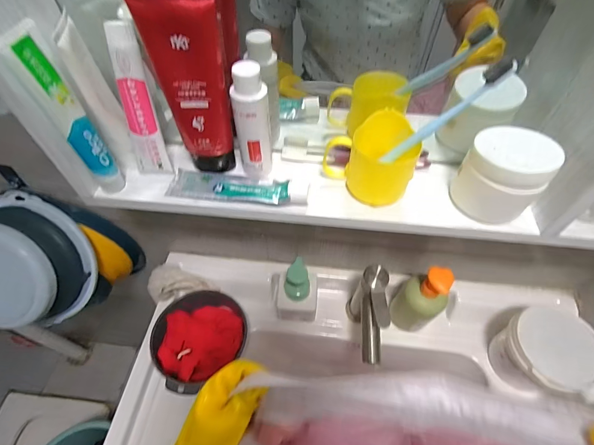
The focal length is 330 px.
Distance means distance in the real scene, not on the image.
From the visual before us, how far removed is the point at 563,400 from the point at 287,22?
0.95m

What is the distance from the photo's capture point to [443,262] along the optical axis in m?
0.70

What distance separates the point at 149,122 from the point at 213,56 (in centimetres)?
11.1

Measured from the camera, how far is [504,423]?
0.29m

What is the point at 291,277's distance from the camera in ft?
1.83

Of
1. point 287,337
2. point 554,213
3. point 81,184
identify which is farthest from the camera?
point 287,337

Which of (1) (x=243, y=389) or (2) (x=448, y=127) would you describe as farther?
(2) (x=448, y=127)

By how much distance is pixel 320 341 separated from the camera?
68.1cm

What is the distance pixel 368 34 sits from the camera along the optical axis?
723 millimetres

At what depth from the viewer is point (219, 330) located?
60.0 cm

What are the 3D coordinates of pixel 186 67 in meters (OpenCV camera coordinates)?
(-0.104, -0.146, 0.306)

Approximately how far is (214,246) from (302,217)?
0.34 metres

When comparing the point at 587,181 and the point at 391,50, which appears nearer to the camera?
the point at 587,181

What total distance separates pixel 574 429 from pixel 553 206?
201mm

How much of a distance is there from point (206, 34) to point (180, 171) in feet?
0.56

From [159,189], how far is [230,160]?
91 mm

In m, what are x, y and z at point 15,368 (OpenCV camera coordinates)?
(-1.239, 0.643, 1.431)

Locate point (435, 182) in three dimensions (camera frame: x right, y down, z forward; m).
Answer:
(0.172, -0.050, 0.405)

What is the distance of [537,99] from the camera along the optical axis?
378mm

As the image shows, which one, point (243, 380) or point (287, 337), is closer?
point (243, 380)

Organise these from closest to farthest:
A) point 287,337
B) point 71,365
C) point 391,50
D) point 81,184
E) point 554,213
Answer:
point 554,213
point 81,184
point 287,337
point 391,50
point 71,365

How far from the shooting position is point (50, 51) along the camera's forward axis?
11.11 inches

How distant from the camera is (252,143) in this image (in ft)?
1.18
